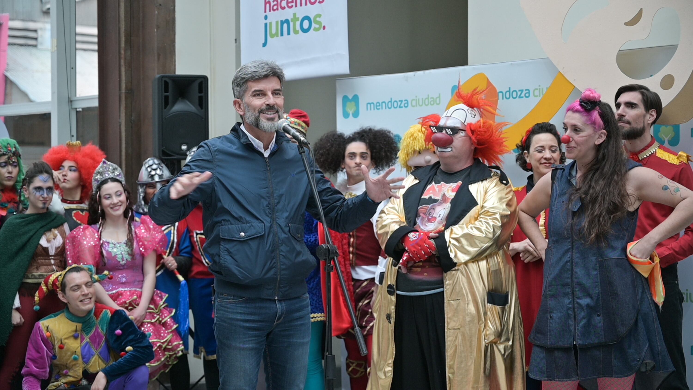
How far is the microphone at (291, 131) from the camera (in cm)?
276.2
